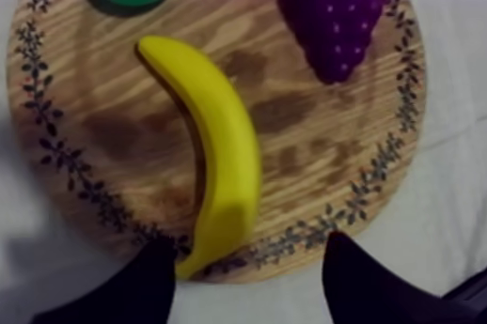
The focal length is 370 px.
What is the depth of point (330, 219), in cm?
27.0
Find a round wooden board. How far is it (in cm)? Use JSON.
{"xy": [117, 141], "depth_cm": 23.6}
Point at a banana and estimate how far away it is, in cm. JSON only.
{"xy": [225, 150], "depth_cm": 22.1}
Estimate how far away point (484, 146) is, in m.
0.325
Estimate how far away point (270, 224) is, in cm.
26.4
